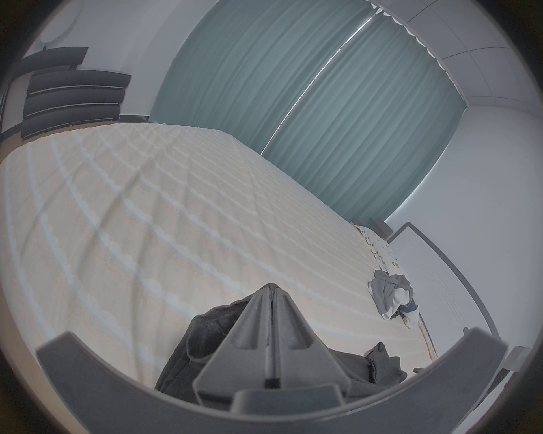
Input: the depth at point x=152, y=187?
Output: Close to 25.9cm.
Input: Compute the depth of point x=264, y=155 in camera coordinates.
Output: Maybe 147.7cm.
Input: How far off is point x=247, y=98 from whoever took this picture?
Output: It's roughly 121.6cm from the lens.
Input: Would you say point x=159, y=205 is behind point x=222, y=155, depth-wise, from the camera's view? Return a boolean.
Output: False
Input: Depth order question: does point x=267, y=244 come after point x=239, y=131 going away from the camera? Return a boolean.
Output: False
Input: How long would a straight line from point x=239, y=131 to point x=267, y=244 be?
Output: approx 144.1cm
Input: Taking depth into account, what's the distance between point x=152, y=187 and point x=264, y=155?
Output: It comes to 136.4cm.
